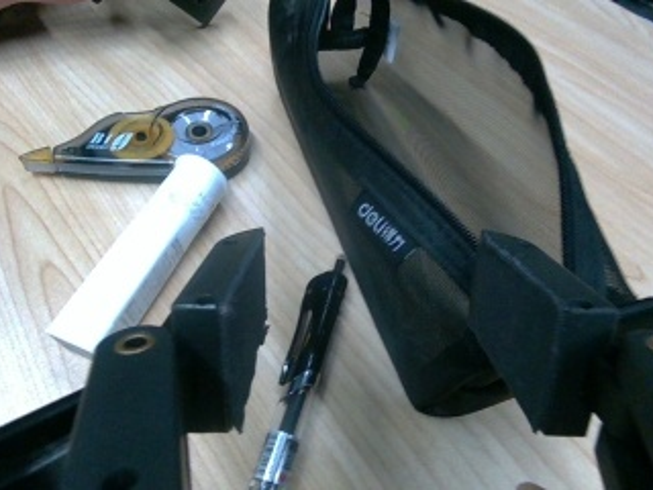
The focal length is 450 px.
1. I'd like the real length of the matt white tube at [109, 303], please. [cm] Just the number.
8.9
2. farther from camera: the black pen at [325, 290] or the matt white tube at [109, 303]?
black pen
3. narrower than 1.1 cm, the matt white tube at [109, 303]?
No
